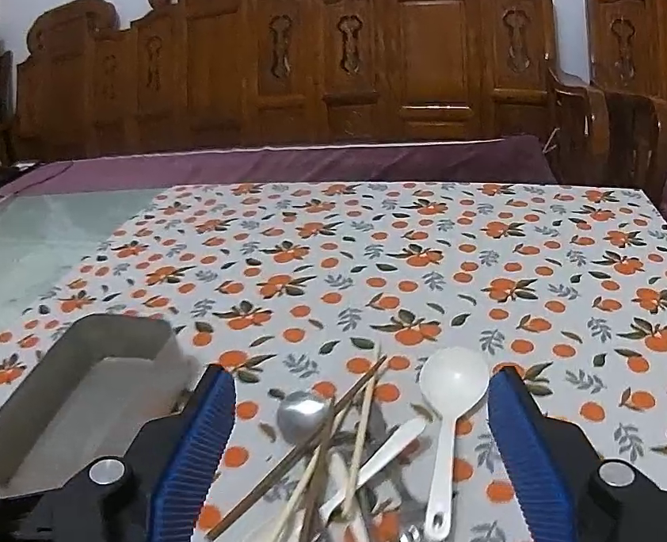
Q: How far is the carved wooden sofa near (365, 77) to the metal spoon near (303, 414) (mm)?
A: roughly 1197 mm
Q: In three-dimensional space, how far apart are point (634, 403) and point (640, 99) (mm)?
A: Looks like 689 mm.
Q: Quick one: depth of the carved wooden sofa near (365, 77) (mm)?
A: Somewhere near 1345 mm.
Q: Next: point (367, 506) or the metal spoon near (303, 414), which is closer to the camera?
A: Point (367, 506) is nearer.
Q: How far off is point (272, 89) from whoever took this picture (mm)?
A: About 1432 mm from the camera.
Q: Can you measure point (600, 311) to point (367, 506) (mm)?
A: Somewhere around 310 mm.
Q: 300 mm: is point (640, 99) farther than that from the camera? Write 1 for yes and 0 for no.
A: 1
